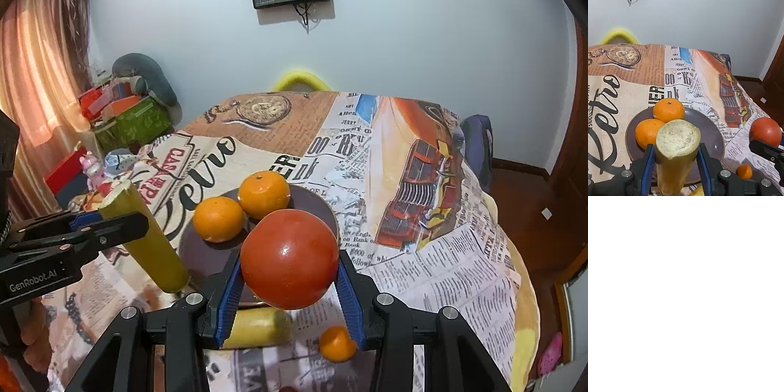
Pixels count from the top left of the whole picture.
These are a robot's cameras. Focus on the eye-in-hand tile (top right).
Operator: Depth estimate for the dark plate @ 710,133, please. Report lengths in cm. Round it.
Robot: about 29 centimetres
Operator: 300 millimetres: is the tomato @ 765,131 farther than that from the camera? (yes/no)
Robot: no
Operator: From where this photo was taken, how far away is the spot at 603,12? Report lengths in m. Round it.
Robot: about 0.84 metres
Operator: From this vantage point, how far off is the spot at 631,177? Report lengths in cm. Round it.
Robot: about 7 centimetres
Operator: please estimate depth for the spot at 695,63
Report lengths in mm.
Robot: about 528 millimetres
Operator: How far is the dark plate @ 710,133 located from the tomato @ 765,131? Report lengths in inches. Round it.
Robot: about 6 inches
